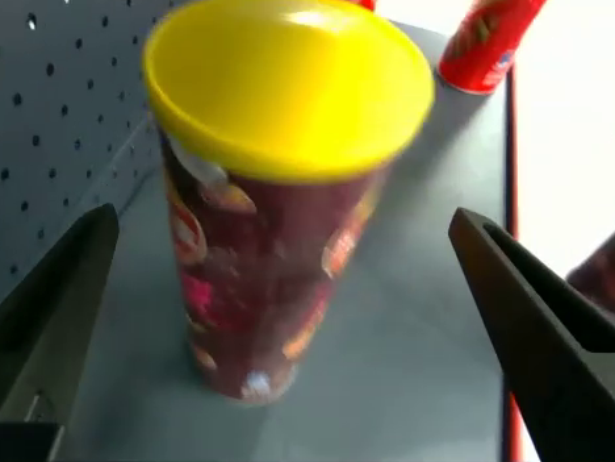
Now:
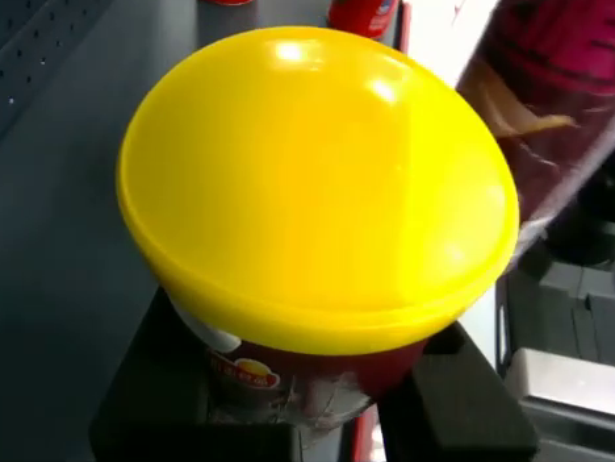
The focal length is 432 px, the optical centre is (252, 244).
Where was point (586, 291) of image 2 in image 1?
out of view
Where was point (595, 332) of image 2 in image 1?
out of view
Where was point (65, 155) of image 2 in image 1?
hidden
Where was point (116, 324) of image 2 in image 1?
hidden
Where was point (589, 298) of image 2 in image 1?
out of view
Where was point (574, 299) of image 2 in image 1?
out of view
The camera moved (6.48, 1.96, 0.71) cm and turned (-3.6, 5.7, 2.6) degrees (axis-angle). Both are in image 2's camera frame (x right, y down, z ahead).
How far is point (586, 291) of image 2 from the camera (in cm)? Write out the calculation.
Match in image 1: out of view, so can't triangulate
Depth: about 48.7 cm
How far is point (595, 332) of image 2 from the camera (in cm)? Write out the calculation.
Match in image 1: out of view, so can't triangulate
Depth: about 46.5 cm
